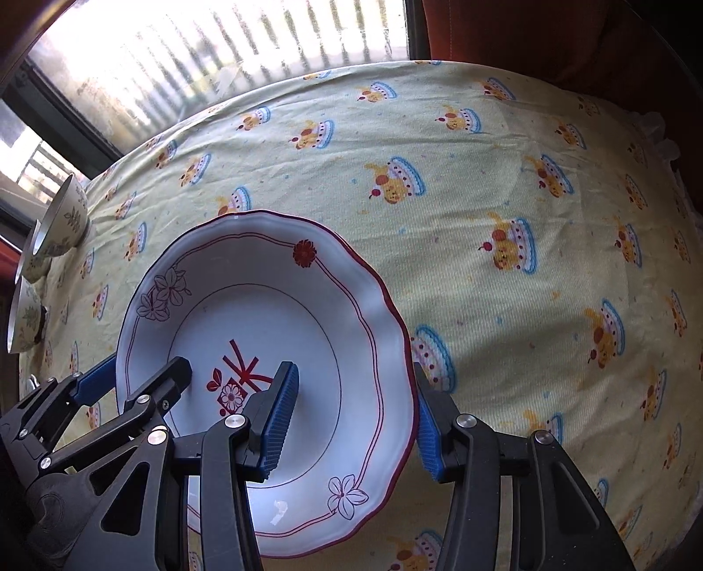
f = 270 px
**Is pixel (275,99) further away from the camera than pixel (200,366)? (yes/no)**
yes

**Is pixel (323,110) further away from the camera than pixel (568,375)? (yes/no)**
yes

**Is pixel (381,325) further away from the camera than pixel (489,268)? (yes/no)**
no

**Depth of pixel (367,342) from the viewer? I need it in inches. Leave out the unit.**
4.2

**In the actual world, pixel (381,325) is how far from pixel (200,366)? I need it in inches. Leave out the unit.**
4.3

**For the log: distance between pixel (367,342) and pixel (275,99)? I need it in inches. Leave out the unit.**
10.2

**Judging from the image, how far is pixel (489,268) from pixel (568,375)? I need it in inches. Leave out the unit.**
3.0

